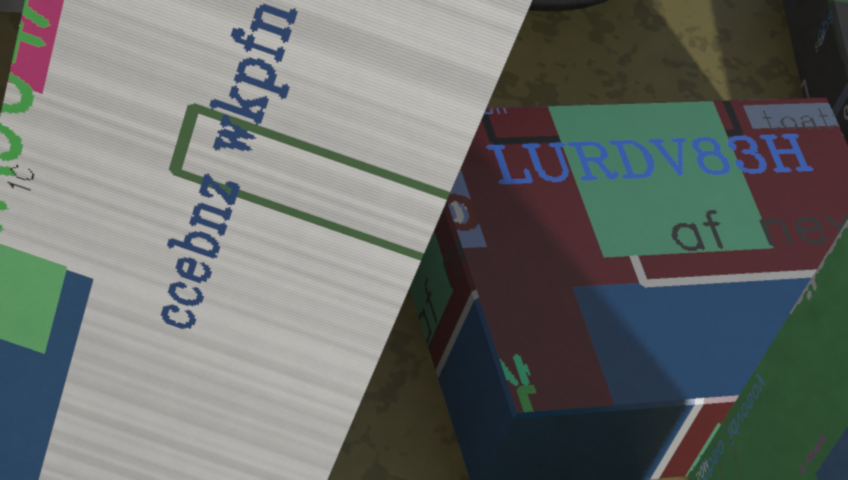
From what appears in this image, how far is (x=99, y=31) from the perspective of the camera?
30.7 centimetres

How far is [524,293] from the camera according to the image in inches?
19.96

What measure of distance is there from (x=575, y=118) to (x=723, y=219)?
0.037 meters

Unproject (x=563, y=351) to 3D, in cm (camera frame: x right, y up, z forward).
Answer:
(2.7, -2.1, 50.0)

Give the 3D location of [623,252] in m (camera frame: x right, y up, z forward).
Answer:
(0.040, -0.002, 0.520)

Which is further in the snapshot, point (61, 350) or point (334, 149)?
point (61, 350)

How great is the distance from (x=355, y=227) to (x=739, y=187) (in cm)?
23.0

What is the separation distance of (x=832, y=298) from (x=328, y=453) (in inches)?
2.87

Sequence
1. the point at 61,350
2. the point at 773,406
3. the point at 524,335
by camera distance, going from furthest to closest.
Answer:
1. the point at 524,335
2. the point at 773,406
3. the point at 61,350

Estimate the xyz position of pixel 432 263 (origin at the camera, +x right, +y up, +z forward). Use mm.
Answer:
(2, -5, 523)

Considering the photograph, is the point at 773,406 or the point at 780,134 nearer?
the point at 773,406

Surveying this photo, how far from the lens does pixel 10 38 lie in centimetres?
55.1

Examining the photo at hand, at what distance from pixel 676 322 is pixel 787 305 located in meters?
0.026

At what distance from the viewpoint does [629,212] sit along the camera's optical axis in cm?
52.8

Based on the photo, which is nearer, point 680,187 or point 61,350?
point 61,350

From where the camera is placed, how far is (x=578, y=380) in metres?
0.497

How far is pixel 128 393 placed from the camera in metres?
0.358

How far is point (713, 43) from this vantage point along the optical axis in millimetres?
607

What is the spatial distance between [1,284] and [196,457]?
39 mm

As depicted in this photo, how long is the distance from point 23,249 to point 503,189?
7.70 inches

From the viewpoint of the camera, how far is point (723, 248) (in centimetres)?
52.8

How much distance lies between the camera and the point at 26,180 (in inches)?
12.96

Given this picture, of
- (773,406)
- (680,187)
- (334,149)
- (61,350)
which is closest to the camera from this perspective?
(334,149)
